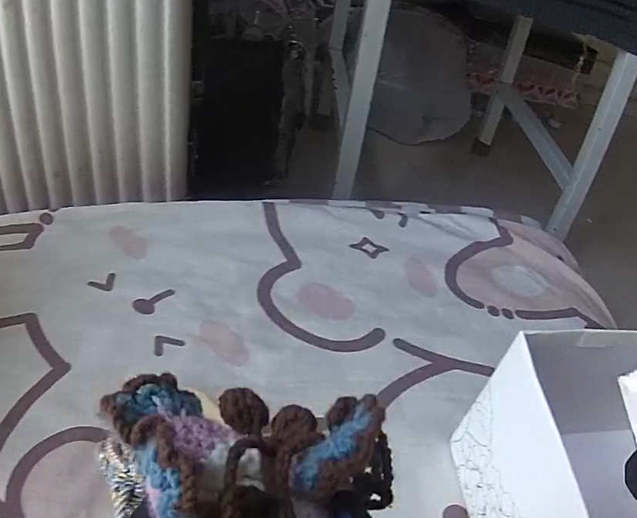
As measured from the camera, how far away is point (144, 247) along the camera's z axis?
488mm

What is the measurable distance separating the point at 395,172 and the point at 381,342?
0.62 m

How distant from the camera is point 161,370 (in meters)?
0.39

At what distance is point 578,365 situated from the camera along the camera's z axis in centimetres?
34.2

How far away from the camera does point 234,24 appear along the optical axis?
0.79m

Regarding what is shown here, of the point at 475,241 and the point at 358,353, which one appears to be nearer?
the point at 358,353

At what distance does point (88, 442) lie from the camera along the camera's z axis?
1.108 ft

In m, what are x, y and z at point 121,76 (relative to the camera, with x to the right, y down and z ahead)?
(-0.173, -0.173, 0.487)

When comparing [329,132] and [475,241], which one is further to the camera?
[329,132]

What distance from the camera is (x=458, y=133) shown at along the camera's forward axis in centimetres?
116.9

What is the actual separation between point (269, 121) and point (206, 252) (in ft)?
1.20

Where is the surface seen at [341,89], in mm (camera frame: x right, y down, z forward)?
(40, -259, 850)

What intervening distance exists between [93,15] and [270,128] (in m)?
0.39

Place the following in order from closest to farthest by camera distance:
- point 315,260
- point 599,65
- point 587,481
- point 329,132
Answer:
point 587,481 < point 315,260 < point 329,132 < point 599,65

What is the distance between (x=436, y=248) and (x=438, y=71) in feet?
2.03

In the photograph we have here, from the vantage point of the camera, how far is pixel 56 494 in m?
0.30

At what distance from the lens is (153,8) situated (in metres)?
0.45

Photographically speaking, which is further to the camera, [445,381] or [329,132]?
[329,132]

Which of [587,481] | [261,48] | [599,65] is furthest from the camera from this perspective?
[599,65]

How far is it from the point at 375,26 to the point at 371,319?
1.147ft

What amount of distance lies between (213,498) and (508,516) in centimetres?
24.1

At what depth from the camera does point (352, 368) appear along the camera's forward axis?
1.384ft

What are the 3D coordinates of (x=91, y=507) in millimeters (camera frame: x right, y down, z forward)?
(-136, 147, 303)
